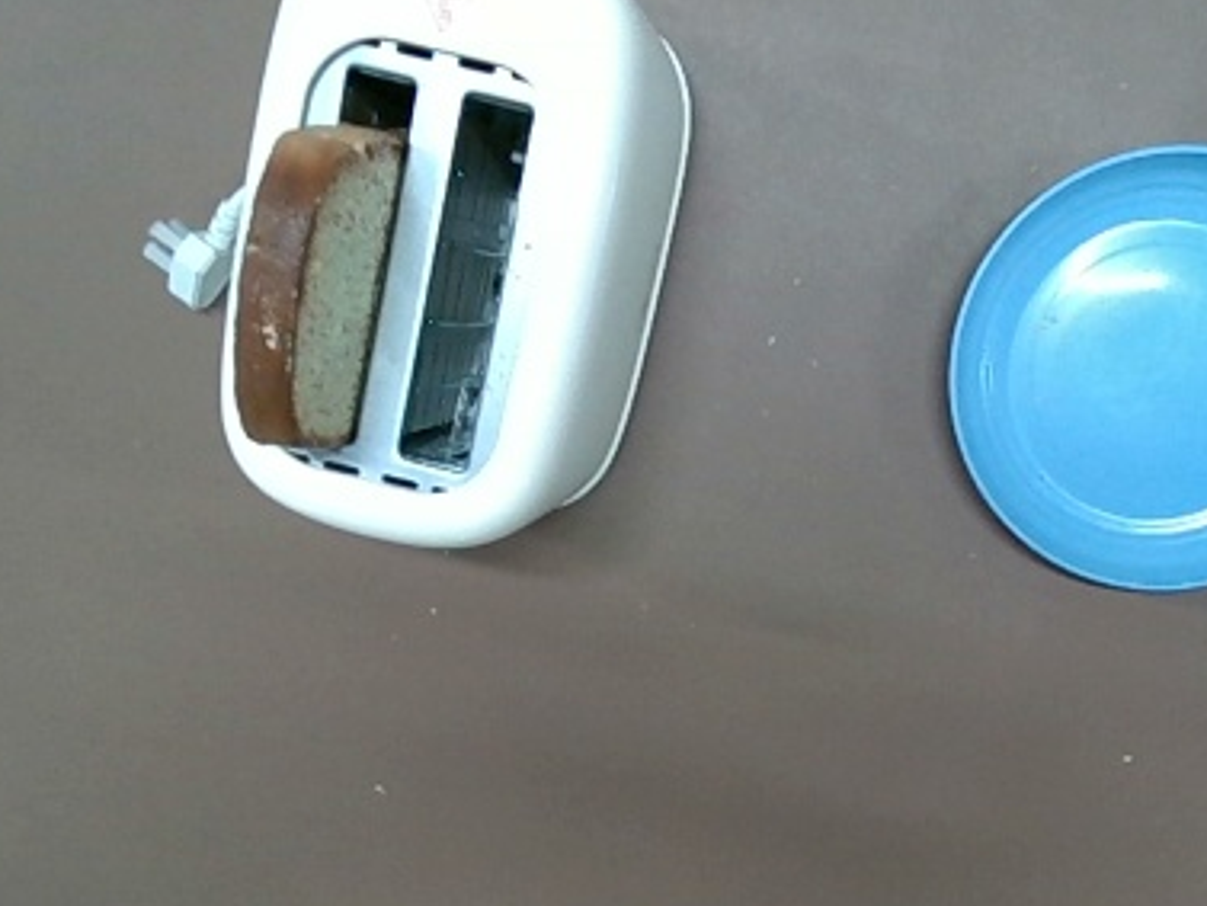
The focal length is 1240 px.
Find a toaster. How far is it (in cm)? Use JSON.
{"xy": [453, 24], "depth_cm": 41.1}
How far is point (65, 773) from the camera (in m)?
0.654
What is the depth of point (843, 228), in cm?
57.3
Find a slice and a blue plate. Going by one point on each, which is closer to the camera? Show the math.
Slice: pixel (324, 200), depth ~ 36.9 cm
Blue plate: pixel (1173, 366), depth ~ 56.8 cm
Comparison: 36.9 < 56.8
Closer: slice
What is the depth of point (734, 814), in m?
0.633
